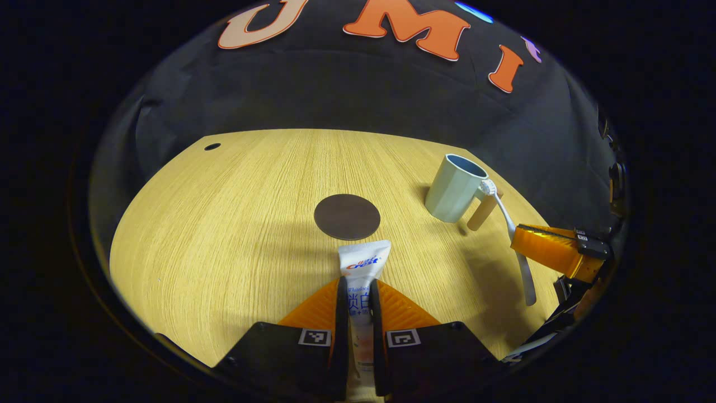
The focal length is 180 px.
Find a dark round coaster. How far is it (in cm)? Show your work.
Location: (347, 216)
Edge pixels: (314, 217), (380, 217)
Apparent size = 380 - 314 = 66 px
Physical size ≈ 9.5 cm
Distance = focal length * physical size / apparent size = 180 * 9.5 / 66 = 25.9 cm
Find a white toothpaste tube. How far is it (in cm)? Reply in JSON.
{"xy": [364, 256], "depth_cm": 15.8}
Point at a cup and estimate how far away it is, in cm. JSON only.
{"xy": [461, 175], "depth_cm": 21.4}
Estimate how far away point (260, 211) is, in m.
0.239
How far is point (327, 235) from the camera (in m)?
0.226
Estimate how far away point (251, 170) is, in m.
0.314
